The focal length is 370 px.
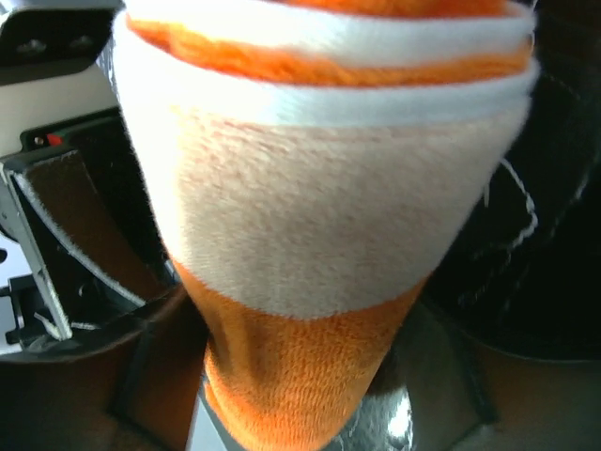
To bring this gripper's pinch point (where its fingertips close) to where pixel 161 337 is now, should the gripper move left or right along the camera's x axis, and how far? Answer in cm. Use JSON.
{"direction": "left", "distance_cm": 3.4}

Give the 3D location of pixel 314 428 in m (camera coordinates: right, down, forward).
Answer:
(0.003, 0.070, 0.128)

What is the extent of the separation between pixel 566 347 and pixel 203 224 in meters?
0.07

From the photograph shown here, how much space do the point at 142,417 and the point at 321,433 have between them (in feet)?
0.25

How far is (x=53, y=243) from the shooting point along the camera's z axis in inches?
5.55

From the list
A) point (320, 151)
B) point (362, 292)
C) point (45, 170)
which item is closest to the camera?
point (320, 151)

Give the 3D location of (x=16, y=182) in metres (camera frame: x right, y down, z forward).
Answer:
(-0.097, -0.016, 0.122)

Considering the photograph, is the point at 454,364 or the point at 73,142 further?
the point at 73,142

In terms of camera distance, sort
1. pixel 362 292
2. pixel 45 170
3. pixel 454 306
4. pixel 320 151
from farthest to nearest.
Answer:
pixel 45 170
pixel 454 306
pixel 362 292
pixel 320 151

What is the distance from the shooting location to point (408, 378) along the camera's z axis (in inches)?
4.67

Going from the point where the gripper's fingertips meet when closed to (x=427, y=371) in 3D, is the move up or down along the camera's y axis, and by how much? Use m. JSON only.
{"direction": "down", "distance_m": 0.019}

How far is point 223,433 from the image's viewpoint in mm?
378

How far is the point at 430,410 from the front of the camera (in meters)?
0.10

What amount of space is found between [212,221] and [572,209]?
0.09m

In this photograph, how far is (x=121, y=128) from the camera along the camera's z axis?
15.3 centimetres

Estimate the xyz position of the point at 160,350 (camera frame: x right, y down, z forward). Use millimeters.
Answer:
(-36, 30, 91)

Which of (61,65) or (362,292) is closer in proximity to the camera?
(362,292)

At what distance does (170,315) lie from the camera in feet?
0.32

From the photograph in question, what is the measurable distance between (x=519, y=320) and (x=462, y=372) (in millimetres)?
49

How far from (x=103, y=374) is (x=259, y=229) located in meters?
0.04

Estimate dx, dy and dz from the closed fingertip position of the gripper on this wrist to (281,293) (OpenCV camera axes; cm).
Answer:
(-0.3, -0.6, -7.2)

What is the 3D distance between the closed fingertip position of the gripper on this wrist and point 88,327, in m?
0.10

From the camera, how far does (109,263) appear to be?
0.14 meters

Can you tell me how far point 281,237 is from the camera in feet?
0.22

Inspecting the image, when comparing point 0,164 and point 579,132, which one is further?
point 0,164

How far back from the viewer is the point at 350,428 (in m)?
0.20
